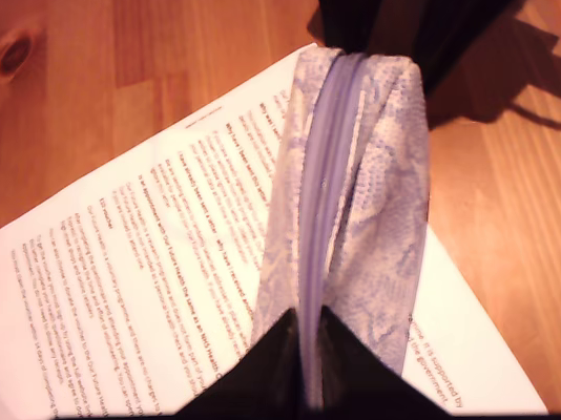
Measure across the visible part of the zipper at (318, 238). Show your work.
Actual size: about 9.7 cm
Endpoints: (301, 375), (342, 54)
Apparent size = sqrt((342 - 301)^2 + (375 - 54)^2) = 324 px
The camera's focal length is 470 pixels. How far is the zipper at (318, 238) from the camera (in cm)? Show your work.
Depth = focal length * actual size / apparent size = 470 * 9.7 / 324 = 14.1 cm
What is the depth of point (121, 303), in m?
0.235
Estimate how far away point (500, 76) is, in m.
0.220
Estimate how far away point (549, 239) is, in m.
0.195
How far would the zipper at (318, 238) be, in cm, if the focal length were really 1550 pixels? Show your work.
Depth = focal length * actual size / apparent size = 1550 * 9.7 / 324 = 46.4 cm
